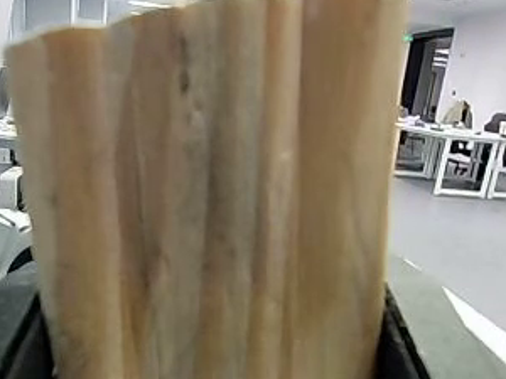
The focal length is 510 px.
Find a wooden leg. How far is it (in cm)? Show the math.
Pixel: (209, 138)
Edges: (41, 292), (382, 292)
Apparent size = 382 - 41 = 341 px
True size ≈ 4.5 cm
Distance from the camera = focal length × true size / apparent size = 510 × 4.5 / 341 = 6.7 cm
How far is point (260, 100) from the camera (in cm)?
6.2
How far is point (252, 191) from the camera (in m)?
0.064
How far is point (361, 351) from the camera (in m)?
0.068
